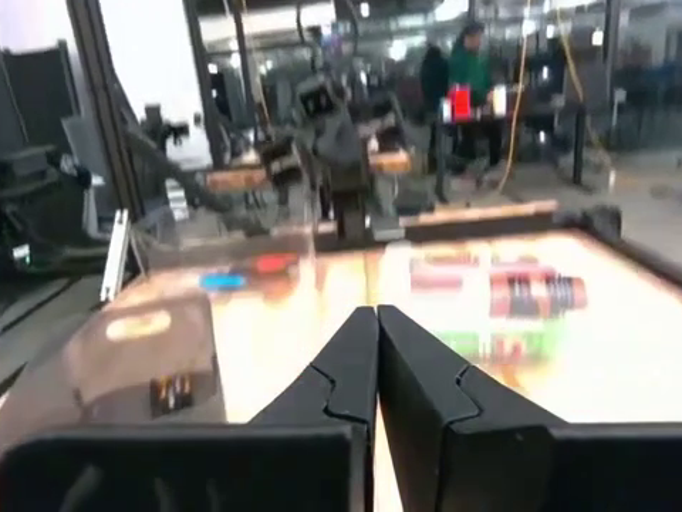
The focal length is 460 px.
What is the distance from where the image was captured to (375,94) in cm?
57.8

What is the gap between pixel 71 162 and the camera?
3.161 ft

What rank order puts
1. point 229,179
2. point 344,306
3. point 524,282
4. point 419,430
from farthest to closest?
point 229,179 > point 344,306 > point 524,282 > point 419,430

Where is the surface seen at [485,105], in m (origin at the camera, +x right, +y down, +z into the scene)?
(1.249, -1.297, 3.992)

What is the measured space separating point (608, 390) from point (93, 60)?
77.2cm

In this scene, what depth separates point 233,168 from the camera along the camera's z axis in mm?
1866

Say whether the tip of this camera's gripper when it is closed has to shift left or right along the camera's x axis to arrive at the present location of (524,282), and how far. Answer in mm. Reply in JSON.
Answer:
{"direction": "right", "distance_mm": 146}

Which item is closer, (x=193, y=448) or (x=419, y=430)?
(x=193, y=448)

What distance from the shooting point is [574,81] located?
13.577 ft

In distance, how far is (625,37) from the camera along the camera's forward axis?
4016 millimetres

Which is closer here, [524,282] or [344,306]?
[524,282]

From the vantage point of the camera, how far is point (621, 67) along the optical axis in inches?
160.77

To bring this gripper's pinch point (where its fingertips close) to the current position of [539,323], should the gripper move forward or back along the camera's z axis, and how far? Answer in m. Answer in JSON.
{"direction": "forward", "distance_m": 0.282}

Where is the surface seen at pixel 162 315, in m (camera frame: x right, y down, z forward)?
(-0.171, 0.057, 0.444)

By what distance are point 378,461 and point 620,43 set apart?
486.2cm

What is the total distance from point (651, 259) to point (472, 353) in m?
0.336

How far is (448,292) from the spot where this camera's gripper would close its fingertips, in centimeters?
31.6

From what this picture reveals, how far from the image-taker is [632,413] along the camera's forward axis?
1.158 ft

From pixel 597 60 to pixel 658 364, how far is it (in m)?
4.568

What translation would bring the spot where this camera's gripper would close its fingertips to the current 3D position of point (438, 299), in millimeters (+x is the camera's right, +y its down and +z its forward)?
(77, 20, 306)

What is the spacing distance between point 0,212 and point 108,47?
33.4cm

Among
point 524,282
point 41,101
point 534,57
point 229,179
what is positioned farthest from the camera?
point 534,57

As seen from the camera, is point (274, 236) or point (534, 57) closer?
point (274, 236)

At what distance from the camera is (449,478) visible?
5.8cm

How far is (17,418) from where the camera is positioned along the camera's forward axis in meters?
0.309

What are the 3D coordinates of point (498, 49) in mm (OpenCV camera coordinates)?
(1376, -1810, 4027)

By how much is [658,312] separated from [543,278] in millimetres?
196
